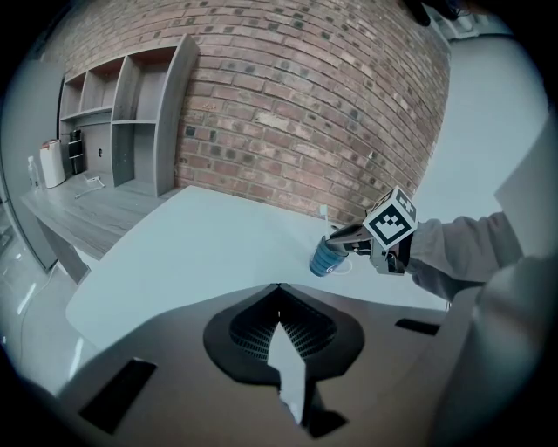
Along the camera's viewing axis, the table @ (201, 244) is 29.1 cm out.
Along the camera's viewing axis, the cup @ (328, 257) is 28.3 cm out.
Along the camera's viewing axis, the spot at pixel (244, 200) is 56.7 cm out.
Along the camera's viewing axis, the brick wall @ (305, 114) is 41.9 cm out.
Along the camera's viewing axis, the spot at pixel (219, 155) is 47.4 cm out.
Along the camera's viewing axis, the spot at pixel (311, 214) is 66.1 cm out.
